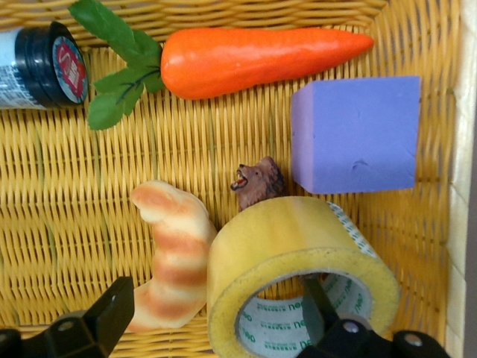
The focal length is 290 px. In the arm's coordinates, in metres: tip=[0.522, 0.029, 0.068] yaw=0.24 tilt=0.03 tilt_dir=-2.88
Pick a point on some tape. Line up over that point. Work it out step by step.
Tape: pixel (288, 236)
Going straight down, the gripper lands at: (221, 285)
Offset right in the picture ≈ 0.036 m
Offset up in the picture ≈ 0.030 m
Picture right, in the arm's axes = (cos(yaw), sin(yaw)) = (cos(0.24), sin(0.24)) = (0.971, 0.238)
Picture up, in the arm's axes = (-sin(yaw), cos(yaw)) = (-0.238, 0.971)
Move = offset right × picture right + offset up × picture up = 0.036 × (0.971, 0.238) + 0.030 × (-0.238, 0.971) = (0.028, 0.038) m
Target = tip + move = (0.522, 0.029) + (0.028, 0.038) = (0.550, 0.067) m
Distance to move = √(0.028² + 0.038²) = 0.047 m
Lined up to begin with (within 0.02 m)? 0.047 ≥ 0.02, so no
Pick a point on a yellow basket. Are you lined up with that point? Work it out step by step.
Yellow basket: pixel (75, 234)
Going straight down, the gripper lands at: (221, 285)
Offset right in the picture ≈ -0.122 m
Offset up in the picture ≈ 0.009 m
Picture right, in the arm's axes = (cos(yaw), sin(yaw)) = (cos(0.24), sin(0.24)) = (0.971, 0.238)
Picture up, in the arm's axes = (-sin(yaw), cos(yaw)) = (-0.238, 0.971)
Move = offset right × picture right + offset up × picture up = -0.122 × (0.971, 0.238) + 0.009 × (-0.238, 0.971) = (-0.121, -0.020) m
Target = tip + move = (0.522, 0.029) + (-0.121, -0.020) = (0.401, 0.009) m
Distance to move = √((-0.121)² + (-0.020)²) = 0.123 m
Lined up (within 0.02 m)? 0.123 ≥ 0.02, so no
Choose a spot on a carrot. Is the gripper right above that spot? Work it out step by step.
Carrot: pixel (207, 63)
Going straight down, the gripper lands at: (221, 285)
Offset right in the picture ≈ -0.009 m
Offset up in the picture ≈ 0.130 m
Picture right, in the arm's axes = (cos(yaw), sin(yaw)) = (cos(0.24), sin(0.24)) = (0.971, 0.238)
Picture up, in the arm's axes = (-sin(yaw), cos(yaw)) = (-0.238, 0.971)
Move = offset right × picture right + offset up × picture up = -0.009 × (0.971, 0.238) + 0.130 × (-0.238, 0.971) = (-0.040, 0.124) m
Target = tip + move = (0.522, 0.029) + (-0.040, 0.124) = (0.482, 0.153) m
Distance to move = √((-0.040)² + 0.124²) = 0.130 m
Lined up (within 0.02 m)? 0.130 ≥ 0.02, so no
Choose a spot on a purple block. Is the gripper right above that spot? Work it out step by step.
Purple block: pixel (355, 126)
Going straight down, the gripper lands at: (221, 285)
Offset right in the picture ≈ 0.074 m
Offset up in the picture ≈ 0.088 m
Picture right, in the arm's axes = (cos(yaw), sin(yaw)) = (cos(0.24), sin(0.24)) = (0.971, 0.238)
Picture up, in the arm's axes = (-sin(yaw), cos(yaw)) = (-0.238, 0.971)
Move = offset right × picture right + offset up × picture up = 0.074 × (0.971, 0.238) + 0.088 × (-0.238, 0.971) = (0.051, 0.103) m
Target = tip + move = (0.522, 0.029) + (0.051, 0.103) = (0.573, 0.132) m
Distance to move = √(0.051² + 0.103²) = 0.115 m
Lined up (within 0.02 m)? 0.115 ≥ 0.02, so no
